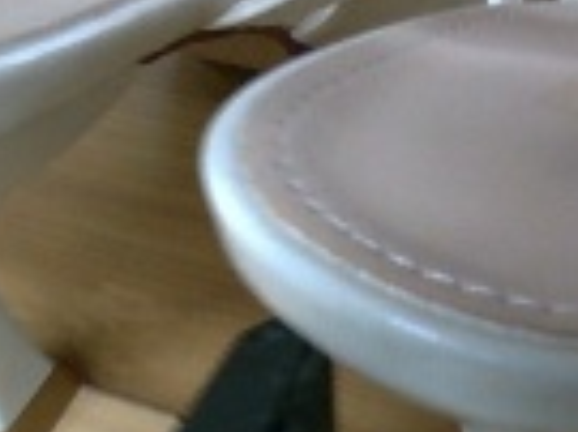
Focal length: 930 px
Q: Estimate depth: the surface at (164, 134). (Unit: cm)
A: Around 18.9 centimeters.
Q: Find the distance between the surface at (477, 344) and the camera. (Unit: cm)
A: Around 7.5 centimeters.
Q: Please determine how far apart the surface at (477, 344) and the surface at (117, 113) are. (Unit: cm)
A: Around 13.4 centimeters.
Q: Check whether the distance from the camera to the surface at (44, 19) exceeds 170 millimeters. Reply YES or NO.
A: NO.
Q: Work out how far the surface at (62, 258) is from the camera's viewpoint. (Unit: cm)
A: Around 16.9 centimeters.
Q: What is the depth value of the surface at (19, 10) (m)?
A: Around 0.100 meters.
